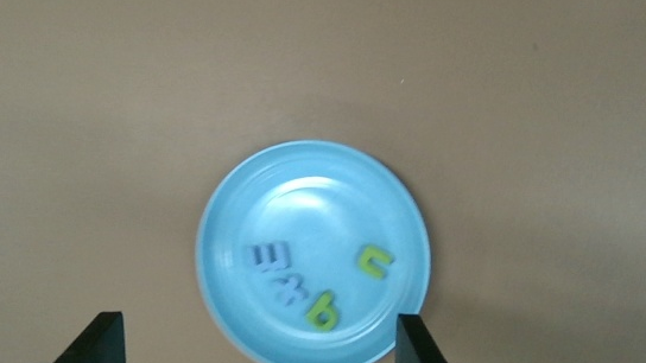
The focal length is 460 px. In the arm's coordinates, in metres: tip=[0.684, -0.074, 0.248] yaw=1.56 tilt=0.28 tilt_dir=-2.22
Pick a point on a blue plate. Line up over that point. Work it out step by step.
Blue plate: at (312, 254)
Spot straight below the gripper: (341, 256)
Error right in the picture ≈ -0.026 m
Error up in the picture ≈ 0.003 m
Picture right, in the arm's axes = (cos(yaw), sin(yaw)) = (cos(1.56), sin(1.56)) = (0.011, 1.000)
Picture up, in the arm's axes = (-sin(yaw), cos(yaw)) = (-1.000, 0.011)
Move = error right × picture right + error up × picture up = -0.026 × (0.011, 1.000) + 0.003 × (-1.000, 0.011) = (-0.003, -0.026) m
New position = tip + move = (0.684, -0.074) + (-0.003, -0.026) = (0.681, -0.100) m
Length of the move = √((-0.003)² + (-0.026)²) = 0.026 m
Already lined up (within 0.02 m)? 0.026 ≥ 0.02, so no
